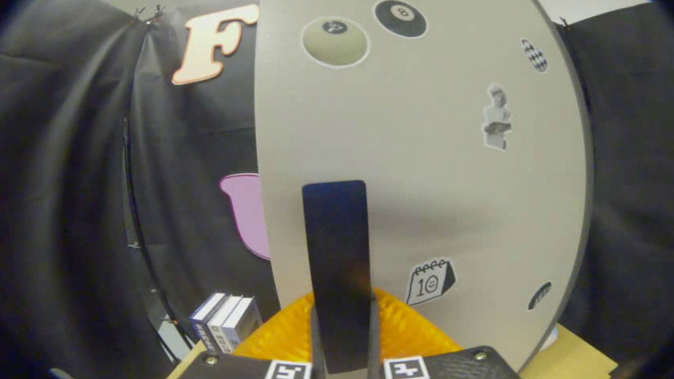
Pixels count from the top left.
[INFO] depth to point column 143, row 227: 648 millimeters
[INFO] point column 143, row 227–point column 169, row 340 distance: 458 millimeters
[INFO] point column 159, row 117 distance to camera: 633 millimeters
